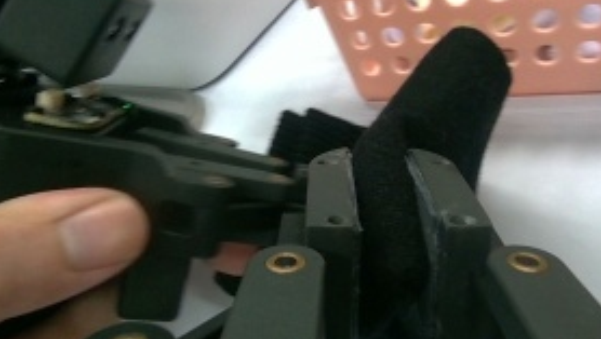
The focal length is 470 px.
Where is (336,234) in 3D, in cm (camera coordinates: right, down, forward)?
(0.5, 1.0, 7.0)

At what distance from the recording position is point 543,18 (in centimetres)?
16.3

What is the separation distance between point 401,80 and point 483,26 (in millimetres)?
47

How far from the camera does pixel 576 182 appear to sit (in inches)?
6.17

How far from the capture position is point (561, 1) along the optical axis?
155 millimetres

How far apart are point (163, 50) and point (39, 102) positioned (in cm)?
16.6

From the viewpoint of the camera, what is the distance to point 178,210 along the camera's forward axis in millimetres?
117

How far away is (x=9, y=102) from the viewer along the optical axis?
0.413 feet

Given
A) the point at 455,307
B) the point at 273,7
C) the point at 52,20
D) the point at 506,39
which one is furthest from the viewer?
the point at 273,7

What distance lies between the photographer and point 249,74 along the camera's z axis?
0.301 meters

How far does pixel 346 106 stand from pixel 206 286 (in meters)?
0.109

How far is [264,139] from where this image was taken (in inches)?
9.63

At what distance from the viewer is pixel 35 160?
0.368 feet

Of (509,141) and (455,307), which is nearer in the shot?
(455,307)

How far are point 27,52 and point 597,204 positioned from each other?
172 millimetres

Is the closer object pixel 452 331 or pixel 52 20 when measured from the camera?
pixel 452 331

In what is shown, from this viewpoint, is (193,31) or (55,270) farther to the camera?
(193,31)

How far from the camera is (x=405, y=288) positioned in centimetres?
7.7

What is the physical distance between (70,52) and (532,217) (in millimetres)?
148

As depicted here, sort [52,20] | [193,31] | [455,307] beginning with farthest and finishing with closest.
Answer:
[193,31]
[52,20]
[455,307]

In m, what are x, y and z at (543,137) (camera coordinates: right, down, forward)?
(0.095, -0.013, 0.176)

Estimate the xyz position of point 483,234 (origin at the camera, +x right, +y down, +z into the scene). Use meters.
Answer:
(0.028, 0.010, 0.069)

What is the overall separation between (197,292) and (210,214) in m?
0.089
